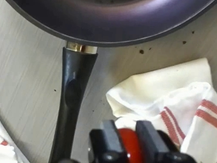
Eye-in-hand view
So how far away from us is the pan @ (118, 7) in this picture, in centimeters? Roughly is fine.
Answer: 42 cm
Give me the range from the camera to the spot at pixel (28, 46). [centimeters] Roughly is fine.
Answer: 44 cm
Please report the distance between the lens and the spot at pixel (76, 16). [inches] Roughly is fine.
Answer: 16 in
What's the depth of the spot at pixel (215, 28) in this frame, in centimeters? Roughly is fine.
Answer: 43 cm
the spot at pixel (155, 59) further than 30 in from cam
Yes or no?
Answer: No
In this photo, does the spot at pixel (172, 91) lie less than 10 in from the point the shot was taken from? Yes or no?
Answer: No
